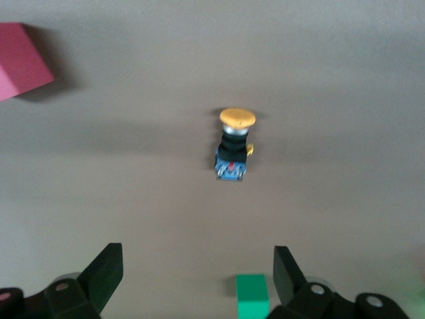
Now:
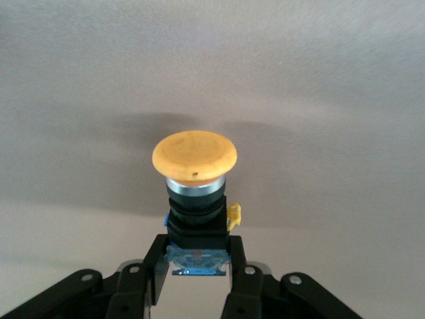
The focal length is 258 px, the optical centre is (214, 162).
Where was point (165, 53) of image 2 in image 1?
[220, 61]
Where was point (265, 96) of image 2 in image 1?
[278, 81]
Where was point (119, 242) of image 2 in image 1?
[188, 182]
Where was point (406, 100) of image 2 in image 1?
[358, 77]
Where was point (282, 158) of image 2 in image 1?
[289, 117]
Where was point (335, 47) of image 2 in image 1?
[315, 51]
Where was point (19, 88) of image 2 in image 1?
[135, 87]
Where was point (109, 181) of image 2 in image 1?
[184, 140]
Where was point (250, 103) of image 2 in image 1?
[269, 85]
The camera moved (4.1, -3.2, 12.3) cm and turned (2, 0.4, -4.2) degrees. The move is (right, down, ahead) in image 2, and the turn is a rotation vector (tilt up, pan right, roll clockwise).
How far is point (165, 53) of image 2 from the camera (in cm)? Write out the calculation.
Same point in image 1: (220, 61)
Lens distortion: small
With the camera's turn undone = (220, 61) rotated by (-2, -0.4, 4.2) degrees = (225, 72)
Parallax in x = 225 - 165 = 60 px
Pixels from centre = 225 - 214 = 11 px
Depth = (focal length × move right - pixels from centre × move ahead) / parallax = (258 × 4.1 - 11 × 12.3) / 60 = (1057.8 - 135.3) / 60 = 922.5 / 60 = 15.4 cm
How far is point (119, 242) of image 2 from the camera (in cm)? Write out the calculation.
Same point in image 1: (188, 182)
Lens distortion: small
With the camera's turn undone = (188, 182) rotated by (-2, -0.4, 4.2) degrees = (184, 189)
Parallax in x = 184 - 119 = 65 px
Pixels from centre = 184 - 214 = -30 px
Depth = (focal length × move right - pixels from centre × move ahead) / parallax = (258 × 4.1 - (-30) × 12.3) / 65 = (1057.8 - (-369)) / 65 = 1426.8 / 65 = 22.0 cm
